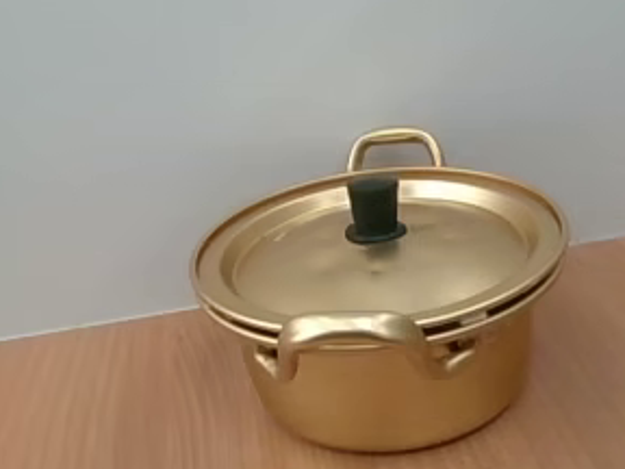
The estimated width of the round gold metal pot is 165 mm.
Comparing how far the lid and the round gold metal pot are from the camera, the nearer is the round gold metal pot.
